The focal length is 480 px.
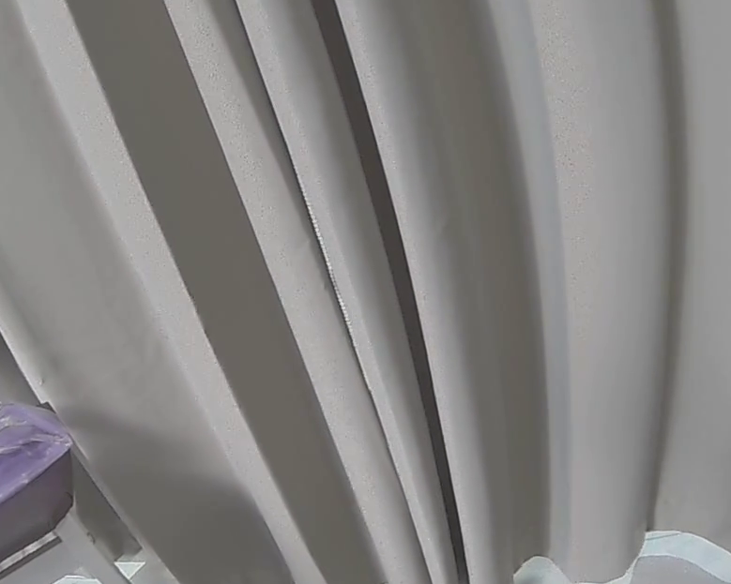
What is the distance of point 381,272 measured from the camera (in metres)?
0.397

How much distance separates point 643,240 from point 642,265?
2.5cm

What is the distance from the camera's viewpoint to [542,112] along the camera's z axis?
0.408 metres

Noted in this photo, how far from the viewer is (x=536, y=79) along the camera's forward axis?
15.76 inches

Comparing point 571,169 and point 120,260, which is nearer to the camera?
point 571,169

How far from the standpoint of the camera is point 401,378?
1.391 ft

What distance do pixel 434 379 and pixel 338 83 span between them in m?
0.260

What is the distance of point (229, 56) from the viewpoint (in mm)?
342

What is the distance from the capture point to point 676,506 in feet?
1.948

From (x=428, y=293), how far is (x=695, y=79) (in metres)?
0.314

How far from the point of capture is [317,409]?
560 mm

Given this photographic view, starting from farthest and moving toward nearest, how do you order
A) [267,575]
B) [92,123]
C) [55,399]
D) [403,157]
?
[267,575], [55,399], [92,123], [403,157]

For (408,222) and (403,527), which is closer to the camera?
(408,222)

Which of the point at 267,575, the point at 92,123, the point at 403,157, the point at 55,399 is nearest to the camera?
the point at 403,157

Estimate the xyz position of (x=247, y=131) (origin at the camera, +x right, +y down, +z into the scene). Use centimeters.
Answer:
(-8.7, -12.4, 36.3)

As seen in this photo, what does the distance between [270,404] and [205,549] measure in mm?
304

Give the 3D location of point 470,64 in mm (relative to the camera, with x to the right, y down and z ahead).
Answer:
(93, -201, 417)

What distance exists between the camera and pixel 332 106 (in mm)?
351

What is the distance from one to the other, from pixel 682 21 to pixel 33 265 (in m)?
0.659

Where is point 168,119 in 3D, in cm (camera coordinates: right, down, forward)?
(-16.6, -15.6, 40.2)

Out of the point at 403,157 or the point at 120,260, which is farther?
the point at 120,260

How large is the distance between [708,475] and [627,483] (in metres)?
0.135

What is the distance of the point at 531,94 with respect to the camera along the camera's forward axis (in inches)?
16.26
